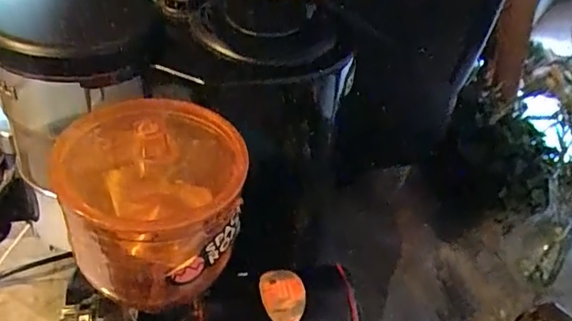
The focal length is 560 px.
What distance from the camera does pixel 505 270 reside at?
2.440 ft

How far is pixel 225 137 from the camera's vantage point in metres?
0.34

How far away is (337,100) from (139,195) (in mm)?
184

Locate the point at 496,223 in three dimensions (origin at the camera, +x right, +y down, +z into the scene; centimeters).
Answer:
(28.2, 8.4, 75.6)

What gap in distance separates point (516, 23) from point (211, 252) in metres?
0.72

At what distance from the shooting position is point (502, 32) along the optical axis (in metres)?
0.84

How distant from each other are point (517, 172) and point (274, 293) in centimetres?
45.9

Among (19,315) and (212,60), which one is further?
(19,315)

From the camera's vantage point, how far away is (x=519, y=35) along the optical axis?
0.87 m

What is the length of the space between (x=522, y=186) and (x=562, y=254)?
0.11m

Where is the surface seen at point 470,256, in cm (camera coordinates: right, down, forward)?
(25.1, 13.1, 76.7)

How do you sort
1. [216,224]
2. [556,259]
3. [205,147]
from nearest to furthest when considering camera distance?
[216,224]
[205,147]
[556,259]

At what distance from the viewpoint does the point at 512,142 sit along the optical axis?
0.74m

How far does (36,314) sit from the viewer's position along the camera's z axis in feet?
1.96

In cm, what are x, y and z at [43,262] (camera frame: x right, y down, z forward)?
(-27.4, 11.6, 63.2)

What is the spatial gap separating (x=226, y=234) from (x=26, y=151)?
0.19 m

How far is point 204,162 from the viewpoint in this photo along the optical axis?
0.36 m

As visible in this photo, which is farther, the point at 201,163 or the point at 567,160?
the point at 567,160

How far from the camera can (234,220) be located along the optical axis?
1.034 feet

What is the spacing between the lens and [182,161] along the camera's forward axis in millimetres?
365

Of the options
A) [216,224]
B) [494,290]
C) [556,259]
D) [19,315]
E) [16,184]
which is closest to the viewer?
[216,224]

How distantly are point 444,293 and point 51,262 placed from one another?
1.588ft

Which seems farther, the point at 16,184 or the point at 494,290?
the point at 494,290
